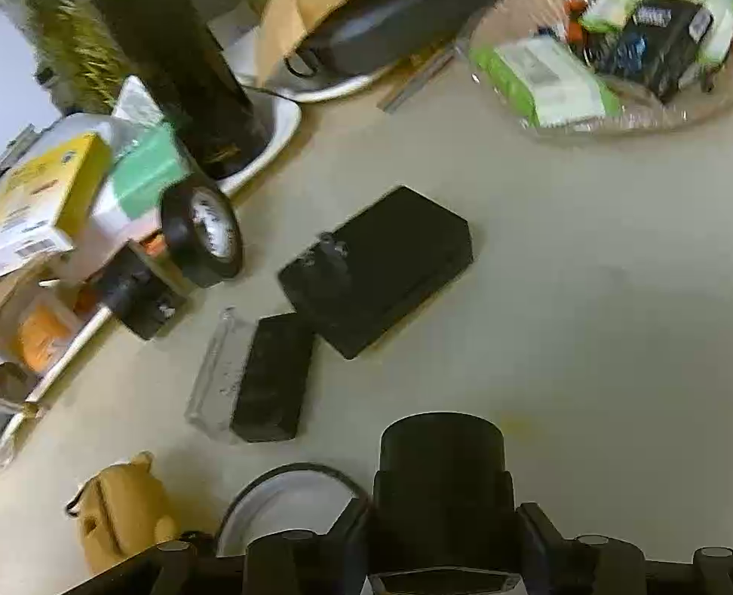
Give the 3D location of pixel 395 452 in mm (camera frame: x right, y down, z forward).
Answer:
(6, 36, 128)

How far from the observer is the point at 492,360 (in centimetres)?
25.0

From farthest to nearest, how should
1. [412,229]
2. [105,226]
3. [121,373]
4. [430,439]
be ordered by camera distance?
[105,226] → [121,373] → [412,229] → [430,439]

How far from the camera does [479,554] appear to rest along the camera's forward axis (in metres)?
0.107

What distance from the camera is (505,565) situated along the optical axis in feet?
0.352

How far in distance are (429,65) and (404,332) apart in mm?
258

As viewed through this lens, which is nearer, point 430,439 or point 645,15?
point 430,439

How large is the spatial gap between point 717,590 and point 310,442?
21.9 cm

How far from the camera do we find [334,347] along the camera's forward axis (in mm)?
270

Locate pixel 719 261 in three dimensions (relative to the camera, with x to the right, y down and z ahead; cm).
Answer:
(16.5, -2.2, 23.0)

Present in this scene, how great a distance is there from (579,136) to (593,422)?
18.9 centimetres

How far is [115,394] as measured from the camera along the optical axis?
1.153ft

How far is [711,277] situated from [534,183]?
0.383ft

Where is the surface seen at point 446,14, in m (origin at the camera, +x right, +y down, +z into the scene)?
(0.055, -0.224, 0.401)

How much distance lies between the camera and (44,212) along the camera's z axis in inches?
14.27

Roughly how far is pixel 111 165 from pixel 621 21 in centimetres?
39.3

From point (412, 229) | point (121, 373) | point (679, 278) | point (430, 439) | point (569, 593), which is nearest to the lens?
point (569, 593)

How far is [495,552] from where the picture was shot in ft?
0.357

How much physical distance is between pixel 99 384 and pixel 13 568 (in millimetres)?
147

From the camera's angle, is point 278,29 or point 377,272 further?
point 278,29

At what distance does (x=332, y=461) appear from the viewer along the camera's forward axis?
0.252 m

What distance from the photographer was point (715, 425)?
188 millimetres

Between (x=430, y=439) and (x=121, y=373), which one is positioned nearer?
(x=430, y=439)
